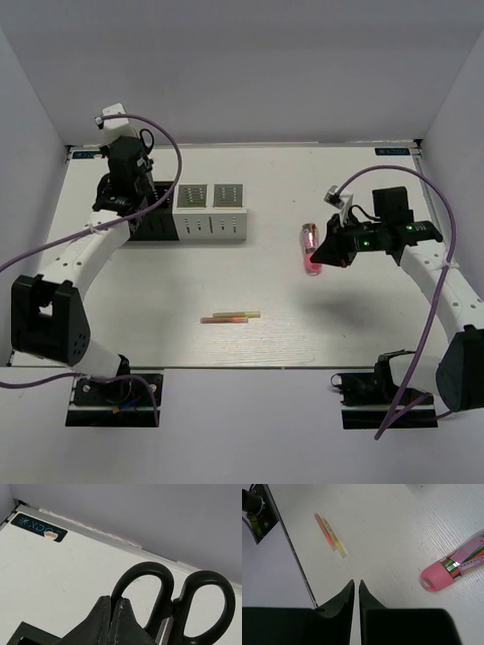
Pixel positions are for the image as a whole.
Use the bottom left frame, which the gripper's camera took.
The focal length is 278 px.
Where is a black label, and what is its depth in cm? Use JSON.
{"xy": [39, 528], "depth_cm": 54.7}
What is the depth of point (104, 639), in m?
0.088
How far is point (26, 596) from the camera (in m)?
0.460
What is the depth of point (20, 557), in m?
0.502
